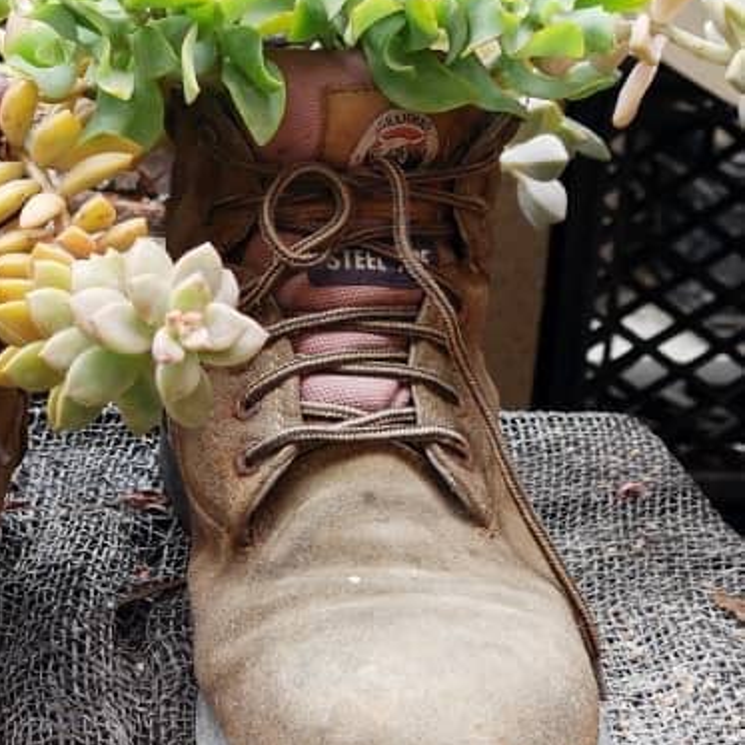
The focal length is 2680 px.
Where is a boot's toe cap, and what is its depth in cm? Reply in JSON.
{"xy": [414, 710], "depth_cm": 68.0}
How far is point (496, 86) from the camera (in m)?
0.77
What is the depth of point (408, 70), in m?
0.76
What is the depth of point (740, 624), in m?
0.83
